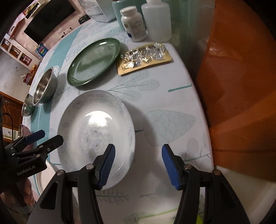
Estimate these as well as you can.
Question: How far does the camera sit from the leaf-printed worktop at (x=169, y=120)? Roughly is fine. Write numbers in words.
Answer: one hundred sixty-three millimetres

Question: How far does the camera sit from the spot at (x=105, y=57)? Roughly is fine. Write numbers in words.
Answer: two hundred thirty-two millimetres

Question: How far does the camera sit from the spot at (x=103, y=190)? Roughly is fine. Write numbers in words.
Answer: one hundred fifty-nine millimetres

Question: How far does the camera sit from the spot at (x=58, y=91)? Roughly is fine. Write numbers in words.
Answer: two hundred sixty-five millimetres

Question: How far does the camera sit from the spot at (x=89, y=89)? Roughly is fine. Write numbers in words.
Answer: two hundred twenty-two millimetres

